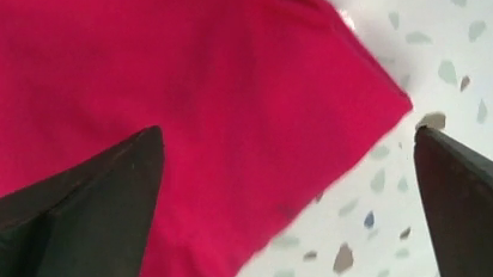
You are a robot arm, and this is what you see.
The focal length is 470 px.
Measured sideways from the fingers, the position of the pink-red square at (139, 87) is 0.07 m left.
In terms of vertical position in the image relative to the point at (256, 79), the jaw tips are further down.
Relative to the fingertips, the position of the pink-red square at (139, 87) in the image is higher.
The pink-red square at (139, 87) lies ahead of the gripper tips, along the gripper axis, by 0.05 m.
